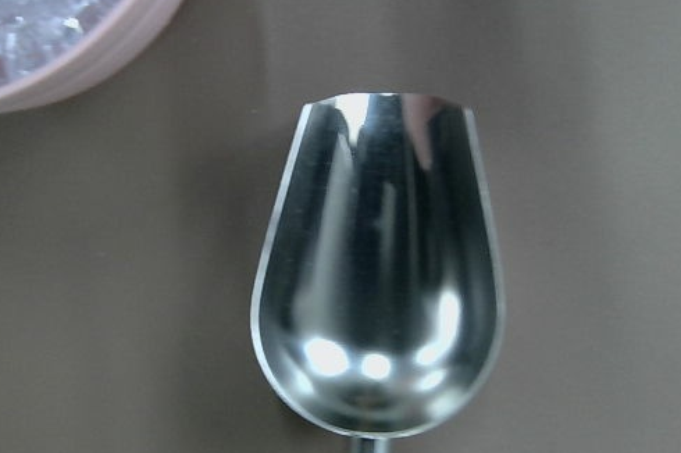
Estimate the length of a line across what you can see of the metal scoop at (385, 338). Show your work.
True size ≈ 9.9 cm
Endpoints: (252, 338), (499, 338)
Apparent size = 499 - 252 = 247 px
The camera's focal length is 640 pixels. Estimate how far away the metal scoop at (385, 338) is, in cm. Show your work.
Depth = focal length × true size / apparent size = 640 × 9.9 / 247 = 25.7 cm
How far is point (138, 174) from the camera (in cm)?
30.7
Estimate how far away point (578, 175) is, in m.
0.281
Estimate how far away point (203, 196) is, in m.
0.303
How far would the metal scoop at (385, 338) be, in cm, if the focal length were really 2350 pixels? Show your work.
Depth = focal length × true size / apparent size = 2350 × 9.9 / 247 = 94.2 cm
